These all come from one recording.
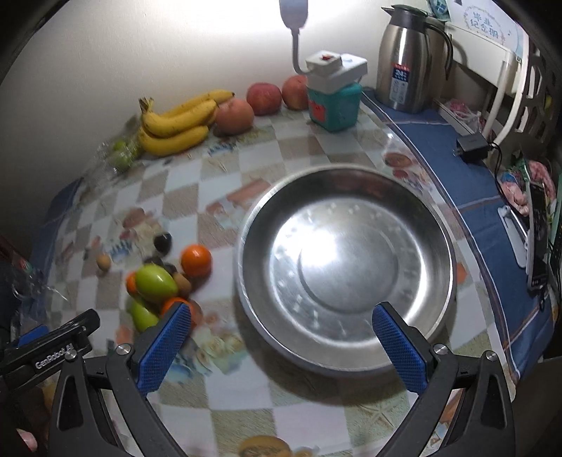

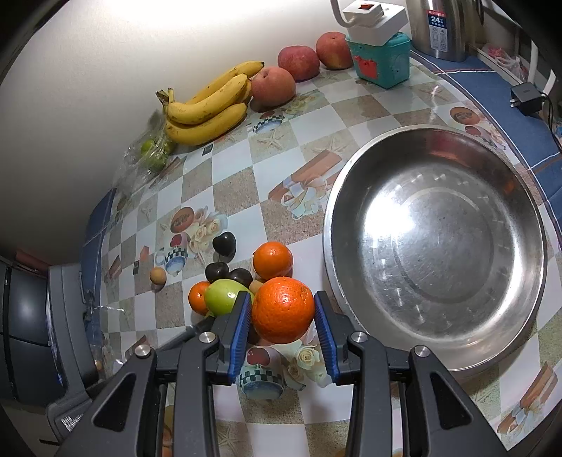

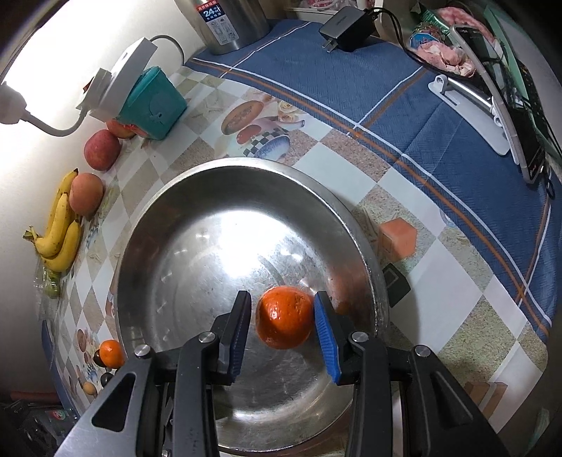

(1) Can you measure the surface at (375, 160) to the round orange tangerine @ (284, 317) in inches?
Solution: 5.3
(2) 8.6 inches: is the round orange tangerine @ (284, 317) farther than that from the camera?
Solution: nope
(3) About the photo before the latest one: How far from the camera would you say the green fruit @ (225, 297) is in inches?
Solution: 6.8
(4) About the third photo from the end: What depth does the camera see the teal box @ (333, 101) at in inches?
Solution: 11.1
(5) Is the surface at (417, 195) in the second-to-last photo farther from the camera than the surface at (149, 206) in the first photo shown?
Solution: nope
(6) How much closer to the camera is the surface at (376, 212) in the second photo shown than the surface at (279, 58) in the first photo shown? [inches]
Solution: 6.1
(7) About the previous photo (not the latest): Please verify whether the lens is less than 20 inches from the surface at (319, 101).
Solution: yep
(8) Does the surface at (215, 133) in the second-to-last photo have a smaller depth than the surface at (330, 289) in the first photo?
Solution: nope
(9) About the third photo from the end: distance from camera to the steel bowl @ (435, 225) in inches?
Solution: 7.9
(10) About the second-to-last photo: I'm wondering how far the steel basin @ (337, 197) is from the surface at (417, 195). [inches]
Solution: 3.5
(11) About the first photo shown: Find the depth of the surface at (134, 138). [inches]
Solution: 13.7
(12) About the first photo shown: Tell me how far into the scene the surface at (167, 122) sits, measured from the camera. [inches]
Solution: 13.0
